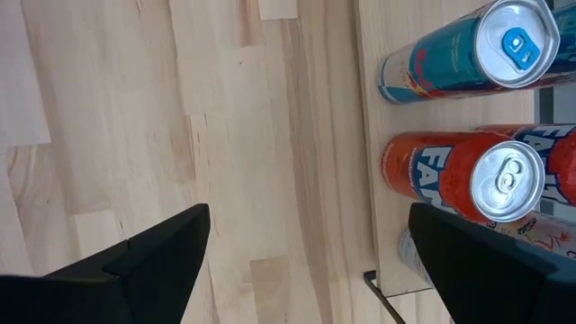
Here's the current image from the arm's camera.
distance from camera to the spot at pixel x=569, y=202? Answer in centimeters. 21.8 cm
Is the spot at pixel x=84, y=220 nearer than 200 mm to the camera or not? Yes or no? no
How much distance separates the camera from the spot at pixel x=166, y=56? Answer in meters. 0.307 m
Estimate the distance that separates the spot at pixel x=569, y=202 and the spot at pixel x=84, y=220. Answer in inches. 17.5 in
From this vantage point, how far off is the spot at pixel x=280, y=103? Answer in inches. 13.0 in
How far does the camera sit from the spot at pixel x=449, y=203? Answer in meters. 0.206 m
